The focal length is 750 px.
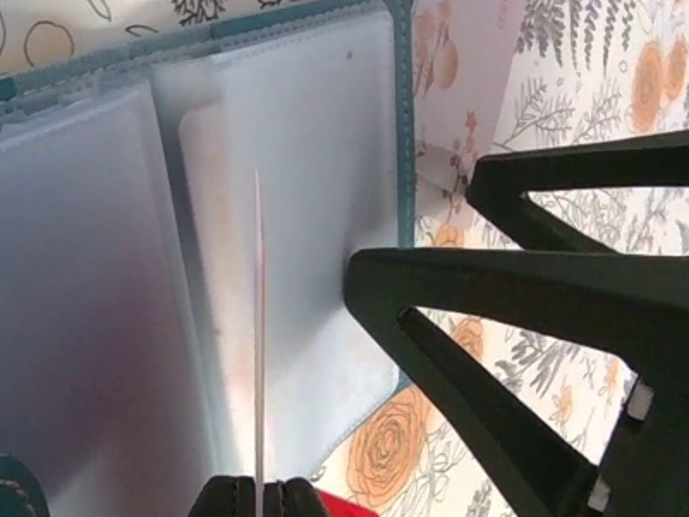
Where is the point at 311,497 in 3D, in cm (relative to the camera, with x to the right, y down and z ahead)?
(-0.4, 2.7, 8.4)

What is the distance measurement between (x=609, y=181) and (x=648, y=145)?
1.2 cm

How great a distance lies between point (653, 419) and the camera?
119 millimetres

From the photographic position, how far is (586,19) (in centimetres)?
27.2

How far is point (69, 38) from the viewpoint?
11.0 centimetres

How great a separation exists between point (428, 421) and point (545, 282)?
0.352 feet

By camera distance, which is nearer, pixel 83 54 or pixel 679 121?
pixel 83 54

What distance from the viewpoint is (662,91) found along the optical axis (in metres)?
0.357

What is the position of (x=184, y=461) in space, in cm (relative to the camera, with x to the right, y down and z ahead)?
(-2.7, 3.4, 12.3)

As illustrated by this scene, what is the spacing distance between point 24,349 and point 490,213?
0.144m

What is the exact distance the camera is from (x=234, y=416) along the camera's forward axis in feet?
0.435

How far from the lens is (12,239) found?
0.084 metres

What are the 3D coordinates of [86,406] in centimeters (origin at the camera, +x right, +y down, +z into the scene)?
(-3.6, 2.1, 10.0)

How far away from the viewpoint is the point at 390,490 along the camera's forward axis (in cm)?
21.6

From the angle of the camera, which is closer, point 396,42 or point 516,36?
point 396,42

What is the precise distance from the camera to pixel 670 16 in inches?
13.75

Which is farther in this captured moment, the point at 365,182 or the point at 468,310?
the point at 365,182

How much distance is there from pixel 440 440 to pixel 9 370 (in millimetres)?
170

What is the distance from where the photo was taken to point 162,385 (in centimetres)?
11.3

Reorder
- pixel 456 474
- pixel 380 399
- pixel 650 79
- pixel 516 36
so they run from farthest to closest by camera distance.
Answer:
pixel 650 79 > pixel 456 474 > pixel 516 36 > pixel 380 399

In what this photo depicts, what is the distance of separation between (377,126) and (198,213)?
6.4 centimetres

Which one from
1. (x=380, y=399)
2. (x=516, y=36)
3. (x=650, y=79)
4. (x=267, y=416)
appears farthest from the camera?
(x=650, y=79)

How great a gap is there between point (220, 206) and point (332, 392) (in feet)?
0.225
